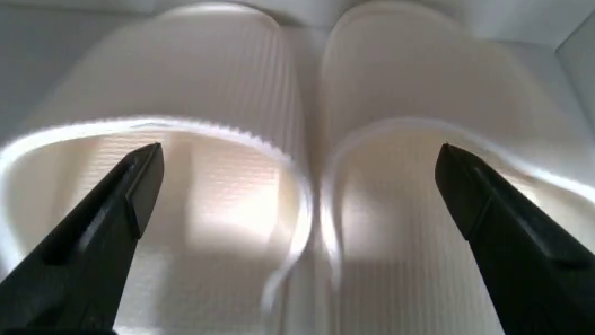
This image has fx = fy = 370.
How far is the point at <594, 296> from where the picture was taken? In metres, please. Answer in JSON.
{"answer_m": 0.071}
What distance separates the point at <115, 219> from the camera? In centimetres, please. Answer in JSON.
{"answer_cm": 8.6}
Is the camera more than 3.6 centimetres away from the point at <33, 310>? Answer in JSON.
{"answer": true}
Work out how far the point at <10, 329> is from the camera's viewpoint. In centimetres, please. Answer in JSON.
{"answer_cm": 5.7}
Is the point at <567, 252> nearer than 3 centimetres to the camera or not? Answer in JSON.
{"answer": false}
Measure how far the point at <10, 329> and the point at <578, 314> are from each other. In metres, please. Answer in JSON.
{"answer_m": 0.100}
